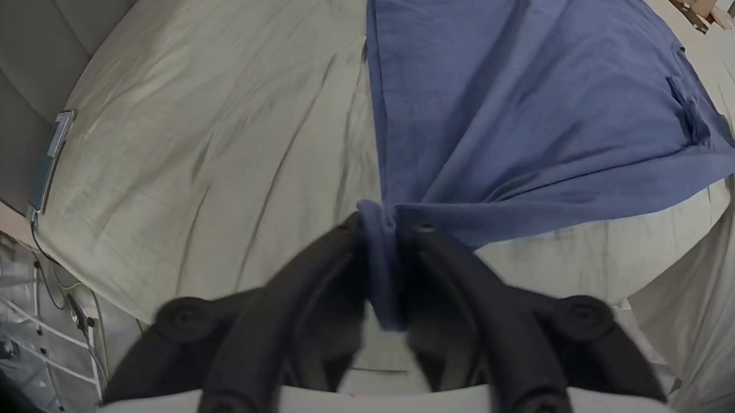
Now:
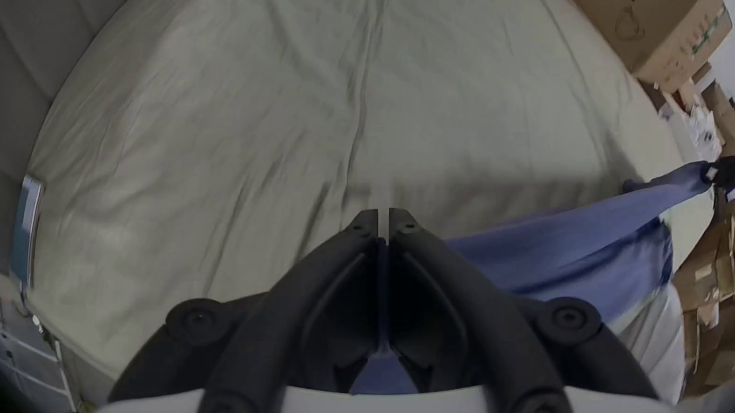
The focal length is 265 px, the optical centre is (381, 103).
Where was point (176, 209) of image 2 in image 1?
[195, 89]
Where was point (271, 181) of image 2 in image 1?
[292, 48]
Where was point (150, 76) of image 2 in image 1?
[182, 10]
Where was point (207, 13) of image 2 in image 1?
out of view
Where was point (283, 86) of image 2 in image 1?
out of view
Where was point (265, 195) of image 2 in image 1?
[285, 60]
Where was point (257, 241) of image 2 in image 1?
[273, 98]
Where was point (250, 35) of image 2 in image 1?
out of view
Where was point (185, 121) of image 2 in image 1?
[213, 27]
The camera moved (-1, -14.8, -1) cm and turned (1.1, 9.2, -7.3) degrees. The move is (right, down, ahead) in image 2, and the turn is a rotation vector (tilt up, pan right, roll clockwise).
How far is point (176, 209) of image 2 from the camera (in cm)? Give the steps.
Match in image 1: (195, 89)
Lens distortion: too large to triangulate
Depth ≈ 20.8 cm
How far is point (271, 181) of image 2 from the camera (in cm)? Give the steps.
Match in image 1: (292, 48)
Lens distortion: too large to triangulate
Depth ≈ 25.5 cm
